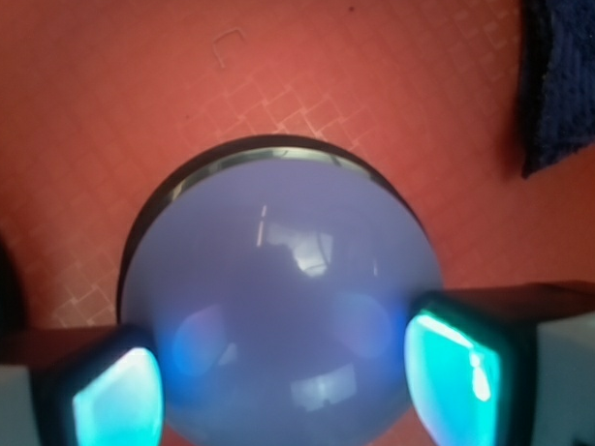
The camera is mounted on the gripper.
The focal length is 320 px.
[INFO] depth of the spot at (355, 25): 93 mm
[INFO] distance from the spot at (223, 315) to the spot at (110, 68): 76 mm
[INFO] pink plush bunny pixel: pink plush bunny not visible
